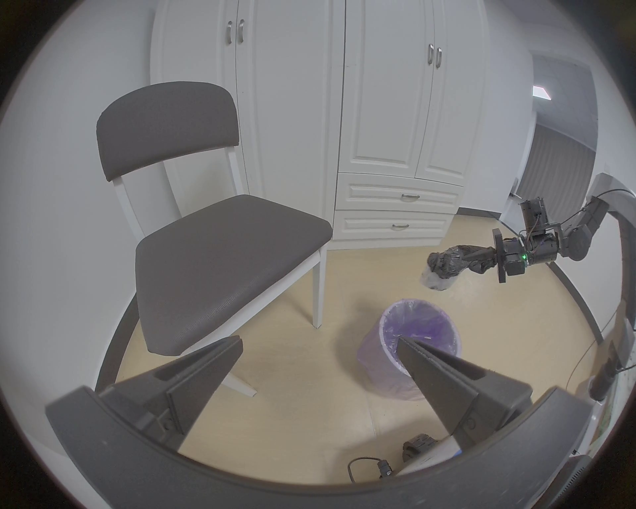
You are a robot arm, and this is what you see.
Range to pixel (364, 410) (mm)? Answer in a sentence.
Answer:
It's 403 millimetres away.
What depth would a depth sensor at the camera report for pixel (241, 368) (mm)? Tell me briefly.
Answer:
Around 493 millimetres.
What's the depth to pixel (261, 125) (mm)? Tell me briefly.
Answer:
550 millimetres.
